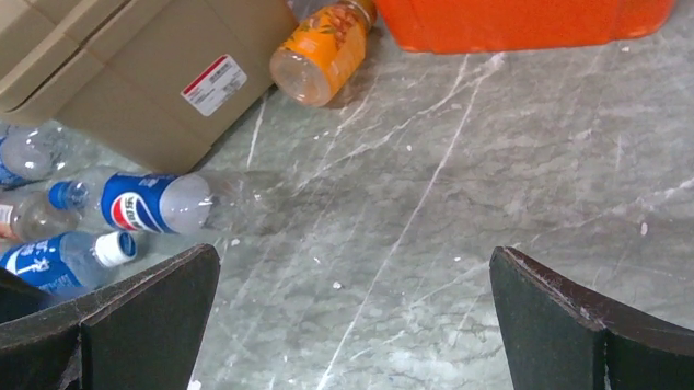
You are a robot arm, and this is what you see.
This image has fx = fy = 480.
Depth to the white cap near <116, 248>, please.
436mm
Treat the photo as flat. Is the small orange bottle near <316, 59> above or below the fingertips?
above
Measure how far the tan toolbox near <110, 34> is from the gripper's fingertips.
288mm
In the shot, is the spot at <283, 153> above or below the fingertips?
above
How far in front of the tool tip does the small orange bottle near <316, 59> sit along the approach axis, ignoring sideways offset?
261mm
